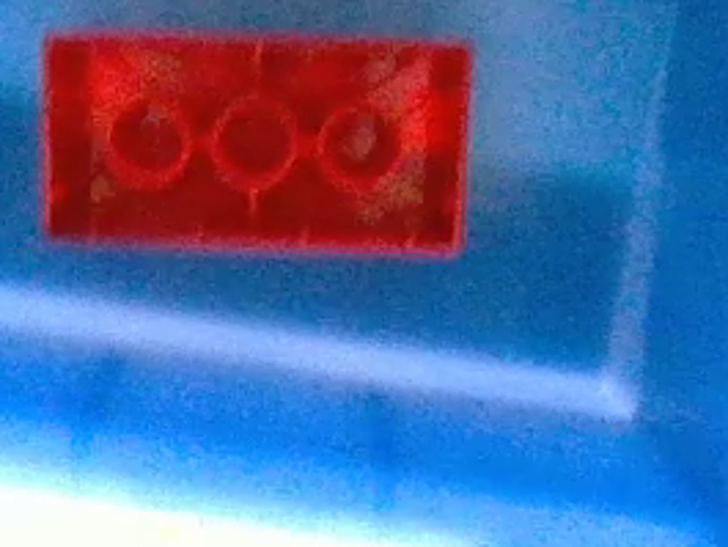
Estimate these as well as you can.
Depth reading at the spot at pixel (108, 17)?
Around 17.6 centimetres.
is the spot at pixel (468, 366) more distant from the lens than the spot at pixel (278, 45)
yes
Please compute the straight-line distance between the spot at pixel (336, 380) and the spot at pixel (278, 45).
5.3 centimetres
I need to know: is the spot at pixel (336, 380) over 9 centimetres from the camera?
yes
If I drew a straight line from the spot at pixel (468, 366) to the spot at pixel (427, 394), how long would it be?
I'd say 2.1 centimetres.
